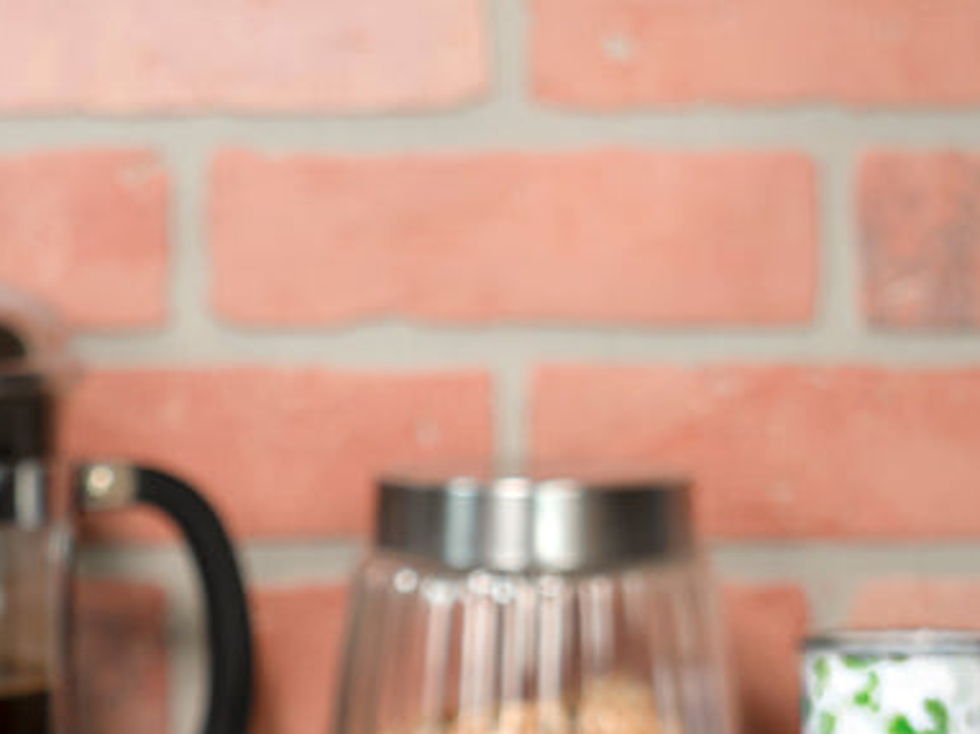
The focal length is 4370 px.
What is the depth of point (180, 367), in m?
1.464
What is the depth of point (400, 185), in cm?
145.3
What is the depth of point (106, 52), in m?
1.448
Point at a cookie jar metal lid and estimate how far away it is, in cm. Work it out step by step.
Location: (533, 520)
Opposite edges: (377, 520), (692, 523)
Apparent span = √((692 - 377)² + (523 - 520)²) = 315 px
Real span ≈ 9.6 cm
Distance = focal length × real span / apparent span = 4370 × 9.6 / 315 = 133.2 cm
